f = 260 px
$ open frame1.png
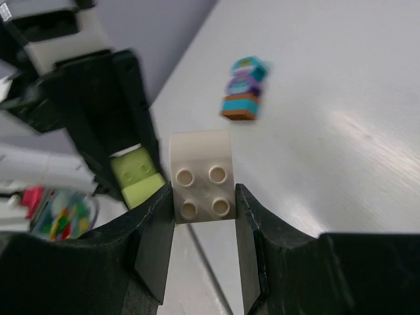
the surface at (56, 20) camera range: 18.3 centimeters
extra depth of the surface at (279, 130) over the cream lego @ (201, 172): 28.4 centimeters
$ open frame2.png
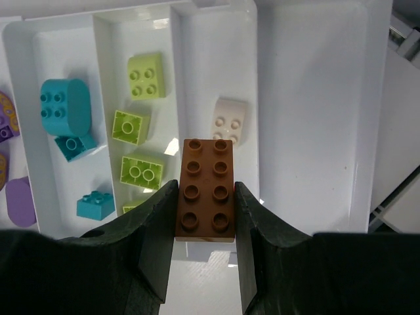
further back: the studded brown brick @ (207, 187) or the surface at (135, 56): the surface at (135, 56)
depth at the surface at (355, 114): 25.5 centimeters
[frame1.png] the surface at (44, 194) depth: 127.4 centimeters
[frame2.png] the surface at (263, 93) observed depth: 26.7 centimeters
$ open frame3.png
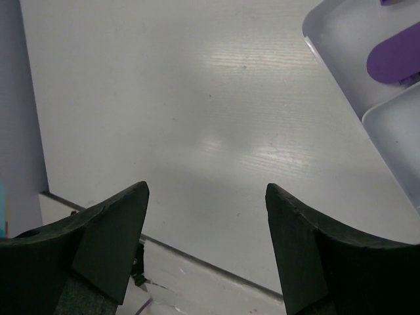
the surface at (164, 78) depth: 39.7 centimeters
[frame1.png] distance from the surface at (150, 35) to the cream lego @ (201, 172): 68.6 centimeters
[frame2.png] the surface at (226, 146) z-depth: 15.9 centimeters
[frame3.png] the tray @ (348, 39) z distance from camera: 26.1 centimeters
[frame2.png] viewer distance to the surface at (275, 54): 25.8 centimeters
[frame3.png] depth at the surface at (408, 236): 27.5 centimeters
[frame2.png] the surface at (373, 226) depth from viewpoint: 28.0 centimeters
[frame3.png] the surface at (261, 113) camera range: 32.9 centimeters
